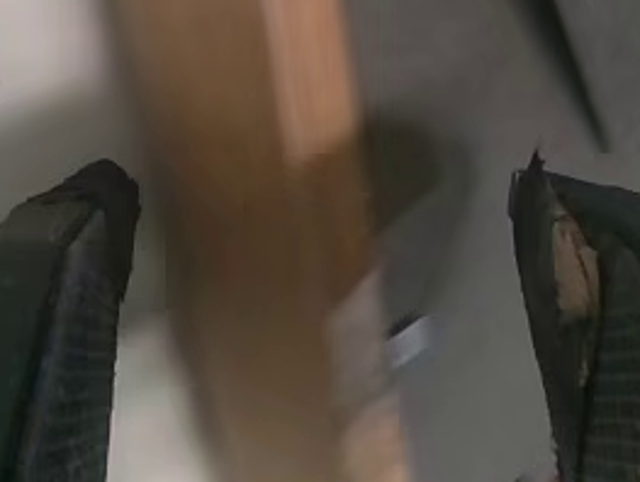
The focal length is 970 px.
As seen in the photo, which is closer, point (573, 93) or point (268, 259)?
point (268, 259)

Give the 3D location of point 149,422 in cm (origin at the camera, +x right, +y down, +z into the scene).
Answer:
(-1.9, 2.0, 10.9)

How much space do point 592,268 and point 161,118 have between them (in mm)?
43

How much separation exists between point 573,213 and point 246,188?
0.030m

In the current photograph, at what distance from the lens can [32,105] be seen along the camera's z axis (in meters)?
0.091

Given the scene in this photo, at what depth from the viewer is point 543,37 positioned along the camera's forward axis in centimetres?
12.0

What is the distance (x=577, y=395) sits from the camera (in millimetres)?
86

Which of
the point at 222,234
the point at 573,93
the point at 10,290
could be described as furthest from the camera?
the point at 573,93

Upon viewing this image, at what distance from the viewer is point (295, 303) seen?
0.096 m

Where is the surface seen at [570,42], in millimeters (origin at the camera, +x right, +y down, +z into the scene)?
(31, -25, 120)

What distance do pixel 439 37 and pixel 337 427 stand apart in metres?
0.042

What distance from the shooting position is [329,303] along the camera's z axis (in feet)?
0.313

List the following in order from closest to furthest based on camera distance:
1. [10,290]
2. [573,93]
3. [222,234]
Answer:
[10,290], [222,234], [573,93]

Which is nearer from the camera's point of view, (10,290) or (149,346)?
(10,290)

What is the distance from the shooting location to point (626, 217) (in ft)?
0.281

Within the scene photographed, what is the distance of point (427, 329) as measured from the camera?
11.2cm

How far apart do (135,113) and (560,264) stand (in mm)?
45

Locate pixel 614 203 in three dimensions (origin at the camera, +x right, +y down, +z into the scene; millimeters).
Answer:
(26, -4, 89)

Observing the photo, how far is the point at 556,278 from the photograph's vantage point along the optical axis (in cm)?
8.8

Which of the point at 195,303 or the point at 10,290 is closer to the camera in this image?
the point at 10,290

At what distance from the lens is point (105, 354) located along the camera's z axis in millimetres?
88
